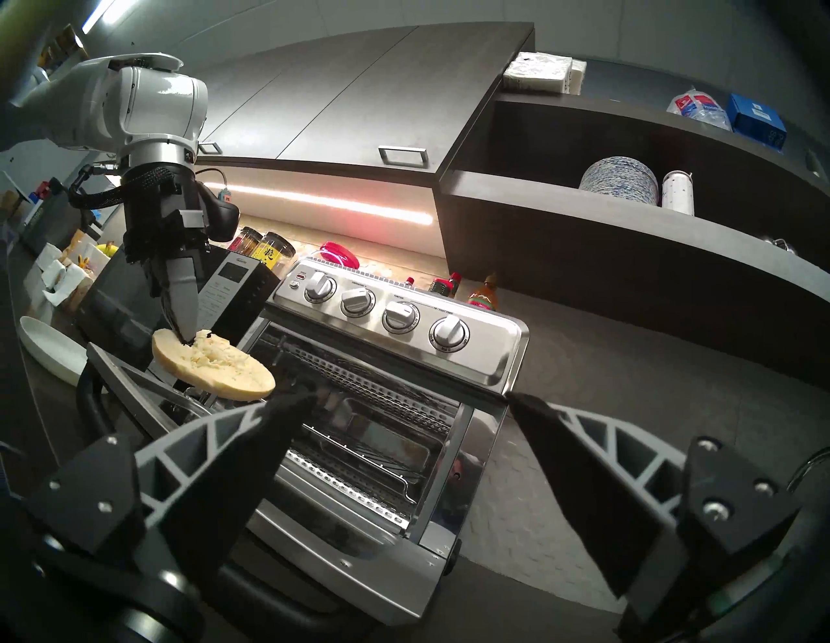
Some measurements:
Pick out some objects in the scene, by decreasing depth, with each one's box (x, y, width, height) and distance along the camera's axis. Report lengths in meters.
red plastic lid: [320, 241, 40, 28]; 0.859 m
yellow label jar: [251, 232, 44, 38]; 0.836 m
white paper stack: [569, 59, 18, 36]; 0.797 m
white paper stack: [503, 52, 70, 41]; 0.761 m
sauce bottle: [468, 273, 30, 38]; 0.653 m
blue white woven basket: [579, 156, 80, 49]; 0.609 m
black microwave: [76, 245, 203, 125]; 0.553 m
white canister: [661, 170, 33, 46]; 0.548 m

